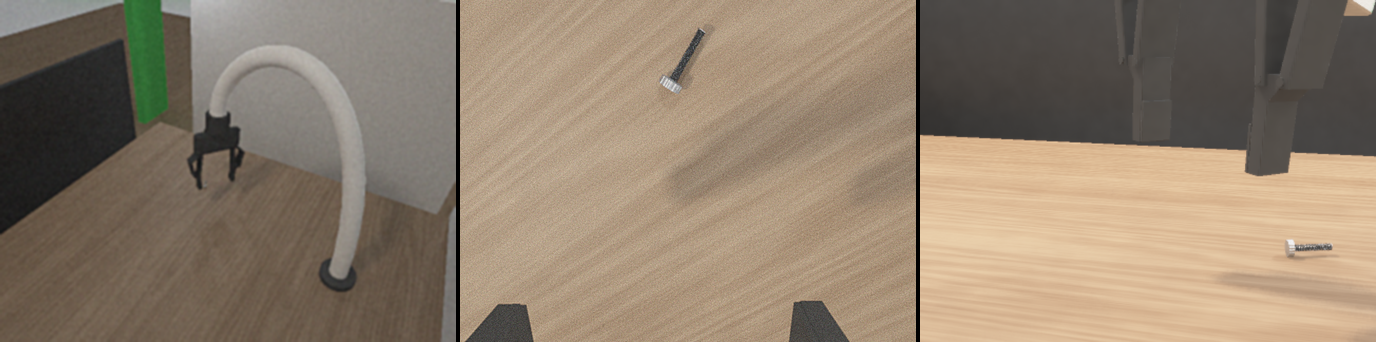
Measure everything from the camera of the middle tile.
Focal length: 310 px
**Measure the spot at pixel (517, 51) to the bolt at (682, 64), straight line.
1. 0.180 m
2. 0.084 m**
2.

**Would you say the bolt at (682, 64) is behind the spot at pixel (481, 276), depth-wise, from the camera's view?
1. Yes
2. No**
2.

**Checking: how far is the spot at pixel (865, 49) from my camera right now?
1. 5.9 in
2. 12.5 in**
1.

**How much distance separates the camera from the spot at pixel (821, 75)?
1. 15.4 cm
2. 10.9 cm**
1.

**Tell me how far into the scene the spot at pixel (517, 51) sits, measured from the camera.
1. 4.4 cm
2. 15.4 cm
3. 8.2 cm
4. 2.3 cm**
2.

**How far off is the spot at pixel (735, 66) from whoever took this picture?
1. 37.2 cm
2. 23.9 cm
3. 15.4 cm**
3.

